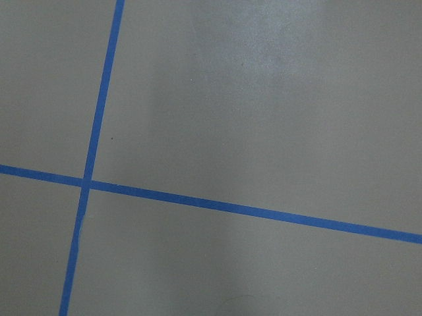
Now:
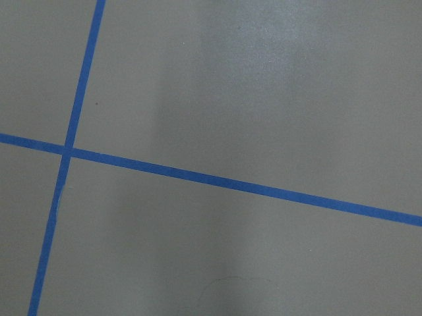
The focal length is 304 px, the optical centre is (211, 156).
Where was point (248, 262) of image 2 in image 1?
[255, 281]
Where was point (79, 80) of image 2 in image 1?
[95, 118]
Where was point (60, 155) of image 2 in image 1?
[79, 187]
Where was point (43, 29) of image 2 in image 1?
[60, 71]
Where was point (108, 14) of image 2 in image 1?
[120, 57]
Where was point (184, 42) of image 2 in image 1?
[190, 80]
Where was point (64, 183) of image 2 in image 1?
[84, 213]
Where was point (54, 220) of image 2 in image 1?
[76, 248]
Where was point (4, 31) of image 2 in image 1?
[24, 74]
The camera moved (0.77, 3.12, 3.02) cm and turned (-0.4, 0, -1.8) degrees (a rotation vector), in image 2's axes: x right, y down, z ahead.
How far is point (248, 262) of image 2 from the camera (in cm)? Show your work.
Match in image 1: (255, 281)
Lens distortion: small
Without the rotation = (255, 281) rotated by (0.4, 0, 1.8) degrees = (251, 280)
Shift in y = 280 - 262 = 18 px
Pixels from centre = 280 - 156 = 124 px
Depth = (focal length * move down - pixels from centre * move ahead) / shift = (304 * 3.12 - 124 * 3.02) / 18 = (948.48 - 374.48) / 18 = 574 / 18 = 31.9 cm
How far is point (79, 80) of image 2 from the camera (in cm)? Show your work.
Match in image 1: (95, 118)
Lens distortion: small
Without the rotation = (95, 118) rotated by (0.4, 0, 1.8) degrees = (96, 112)
Shift in y = 112 - 80 = 32 px
Pixels from centre = 112 - 156 = -44 px
Depth = (focal length * move down - pixels from centre * move ahead) / shift = (304 * 3.12 - (-44) * 3.02) / 32 = (948.48 - (-132.88)) / 32 = 1081.36 / 32 = 33.8 cm
